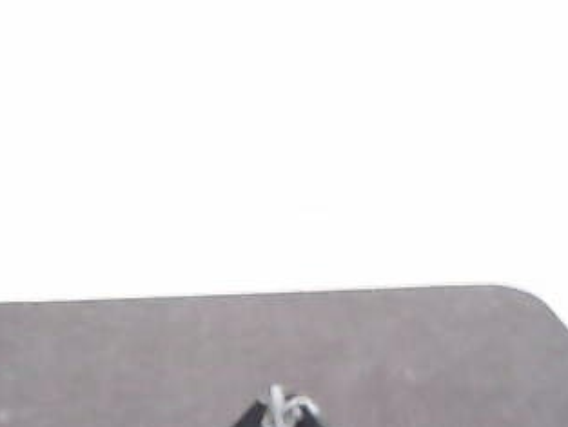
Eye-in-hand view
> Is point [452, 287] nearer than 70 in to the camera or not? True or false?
true
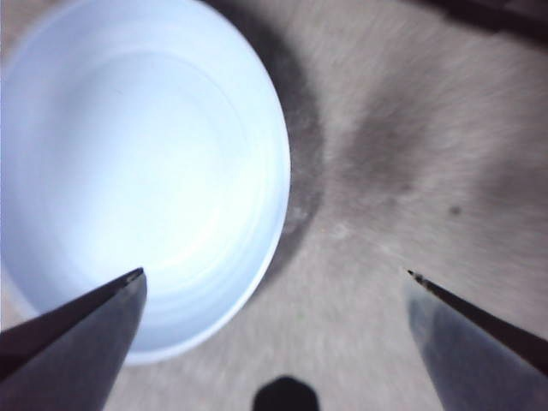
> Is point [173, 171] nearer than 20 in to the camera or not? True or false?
true
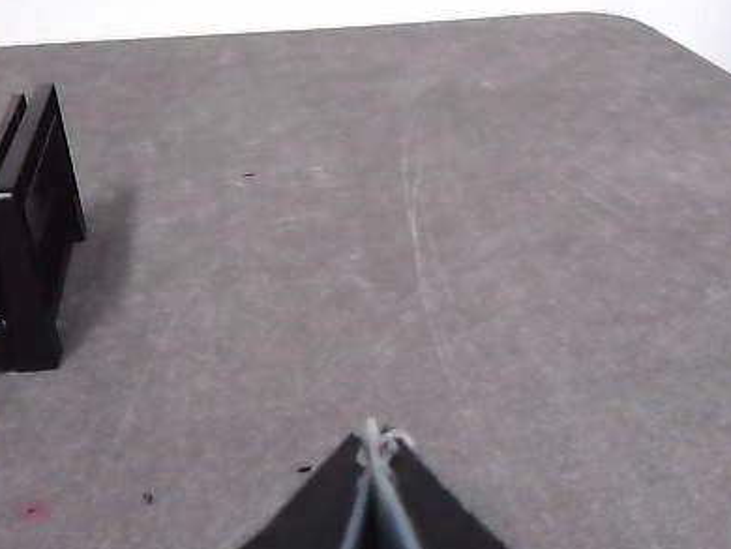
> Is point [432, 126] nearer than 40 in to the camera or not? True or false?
true
